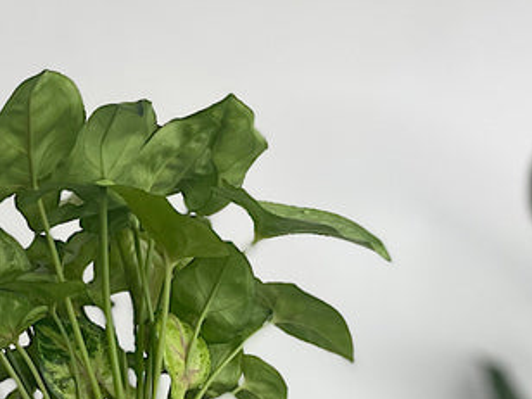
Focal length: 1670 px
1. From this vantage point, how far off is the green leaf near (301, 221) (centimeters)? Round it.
Approx. 63 cm.
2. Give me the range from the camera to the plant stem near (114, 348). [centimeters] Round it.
Approx. 66 cm.
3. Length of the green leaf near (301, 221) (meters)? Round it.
Approx. 0.06 m.
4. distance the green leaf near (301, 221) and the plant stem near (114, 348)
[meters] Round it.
Approx. 0.09 m.
